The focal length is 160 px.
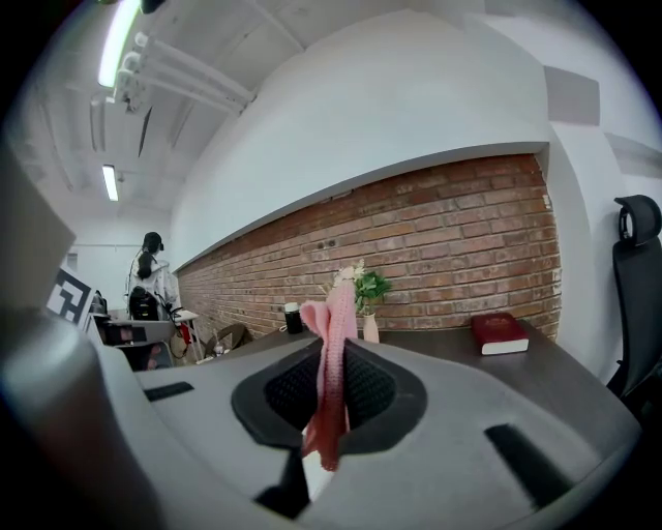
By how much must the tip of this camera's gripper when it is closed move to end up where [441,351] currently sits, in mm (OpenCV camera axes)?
(355, 243, 291)

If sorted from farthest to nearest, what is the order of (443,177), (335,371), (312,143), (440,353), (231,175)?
(231,175)
(312,143)
(443,177)
(440,353)
(335,371)

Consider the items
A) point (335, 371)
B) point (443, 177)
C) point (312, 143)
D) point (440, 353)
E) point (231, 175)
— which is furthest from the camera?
point (231, 175)

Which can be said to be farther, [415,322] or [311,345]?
[415,322]

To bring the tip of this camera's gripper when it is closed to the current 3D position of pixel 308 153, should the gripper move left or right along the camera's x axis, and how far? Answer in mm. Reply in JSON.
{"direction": "left", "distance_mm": 112}

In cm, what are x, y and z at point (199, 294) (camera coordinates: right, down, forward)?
(-203.4, 53.7, 191.8)

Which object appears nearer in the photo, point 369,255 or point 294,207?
point 369,255

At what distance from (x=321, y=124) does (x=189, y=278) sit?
3105mm

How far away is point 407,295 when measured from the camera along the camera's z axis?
0.616 m

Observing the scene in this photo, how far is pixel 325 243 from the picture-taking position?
2.653ft

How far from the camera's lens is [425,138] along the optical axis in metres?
0.437

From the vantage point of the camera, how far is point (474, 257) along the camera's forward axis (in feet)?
1.589

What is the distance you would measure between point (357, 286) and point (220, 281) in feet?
5.222

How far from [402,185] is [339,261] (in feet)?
1.501

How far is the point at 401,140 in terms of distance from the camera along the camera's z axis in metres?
0.480

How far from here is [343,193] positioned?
0.750 meters

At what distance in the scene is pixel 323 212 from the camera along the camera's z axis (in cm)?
81.1

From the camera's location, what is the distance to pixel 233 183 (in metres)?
1.066

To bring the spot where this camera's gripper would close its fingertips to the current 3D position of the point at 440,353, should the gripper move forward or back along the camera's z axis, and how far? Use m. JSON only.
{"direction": "forward", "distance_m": 0.282}

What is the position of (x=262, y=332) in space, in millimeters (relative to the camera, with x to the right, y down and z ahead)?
(-555, 579, 1101)

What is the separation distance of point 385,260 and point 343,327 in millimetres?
603

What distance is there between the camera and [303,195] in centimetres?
70.8

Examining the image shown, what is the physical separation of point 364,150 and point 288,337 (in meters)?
0.915

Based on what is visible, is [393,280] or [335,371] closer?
[335,371]

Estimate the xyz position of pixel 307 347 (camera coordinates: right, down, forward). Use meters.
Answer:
(-0.016, 0.055, 0.089)

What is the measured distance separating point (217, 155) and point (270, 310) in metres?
1.760

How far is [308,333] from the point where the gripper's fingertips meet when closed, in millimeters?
722
